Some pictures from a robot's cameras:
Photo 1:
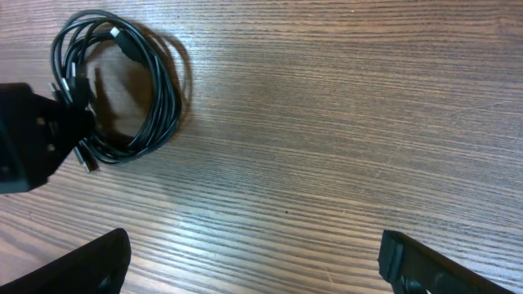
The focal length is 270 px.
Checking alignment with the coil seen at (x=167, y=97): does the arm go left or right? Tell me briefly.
Left, as far as I can tell.
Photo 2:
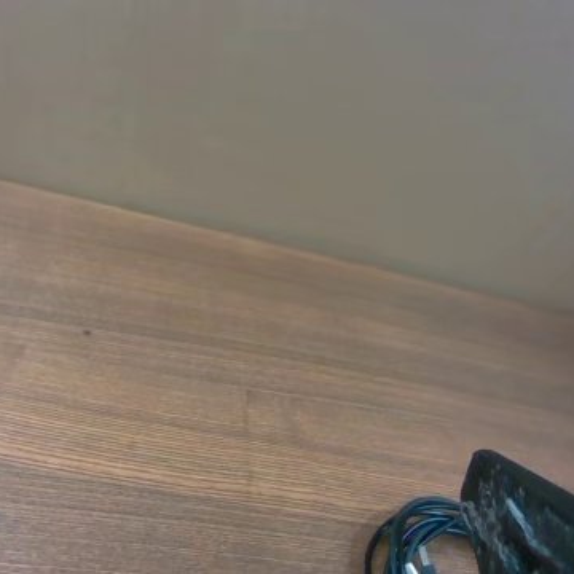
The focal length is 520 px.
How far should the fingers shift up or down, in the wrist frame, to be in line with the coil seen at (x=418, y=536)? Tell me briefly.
Around 0.19 m down, I think.
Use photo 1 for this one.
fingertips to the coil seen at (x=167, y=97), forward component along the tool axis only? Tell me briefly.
Approx. 0.16 m.
